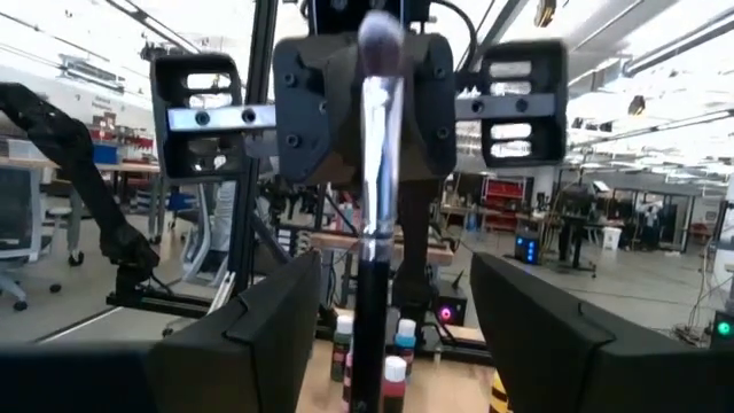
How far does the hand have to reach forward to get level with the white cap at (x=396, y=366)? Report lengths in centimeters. 26.6
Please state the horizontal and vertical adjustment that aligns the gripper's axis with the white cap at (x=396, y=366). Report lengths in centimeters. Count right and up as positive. (2.7, -29.6)
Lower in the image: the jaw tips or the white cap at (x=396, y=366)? the white cap at (x=396, y=366)
